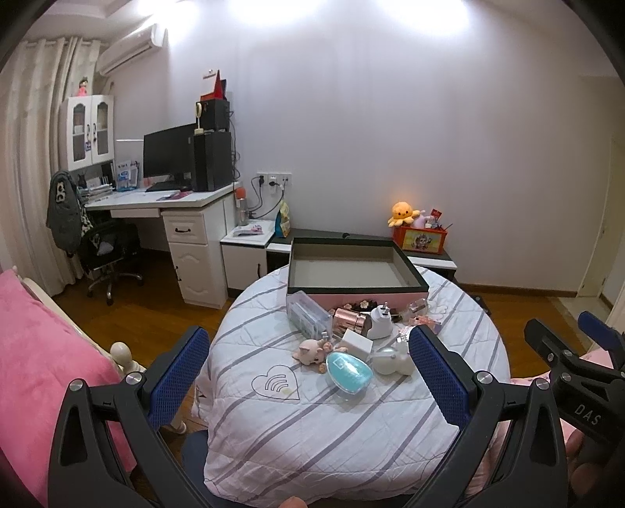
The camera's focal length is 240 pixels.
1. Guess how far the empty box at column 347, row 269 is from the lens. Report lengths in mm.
The empty box at column 347, row 269 sits about 603 millimeters away.
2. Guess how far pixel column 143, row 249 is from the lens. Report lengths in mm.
Pixel column 143, row 249 sits about 2076 millimeters away.
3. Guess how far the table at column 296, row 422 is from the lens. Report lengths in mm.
The table at column 296, row 422 sits about 253 millimeters away.
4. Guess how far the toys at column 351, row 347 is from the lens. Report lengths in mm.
The toys at column 351, row 347 sits about 348 millimeters away.
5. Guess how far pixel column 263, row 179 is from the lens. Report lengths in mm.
Pixel column 263, row 179 sits about 1609 millimeters away.
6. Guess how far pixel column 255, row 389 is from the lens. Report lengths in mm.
Pixel column 255, row 389 sits about 294 millimeters away.
